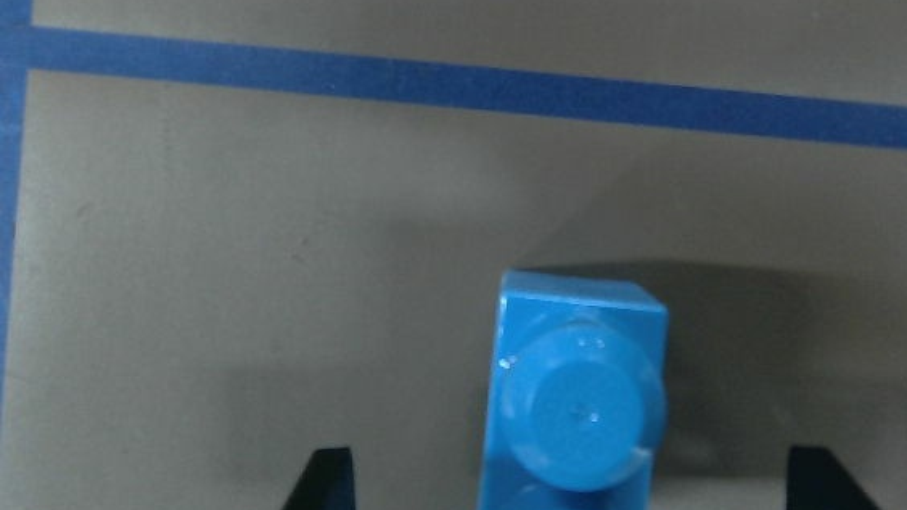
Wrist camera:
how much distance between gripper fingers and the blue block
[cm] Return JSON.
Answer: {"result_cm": 6}
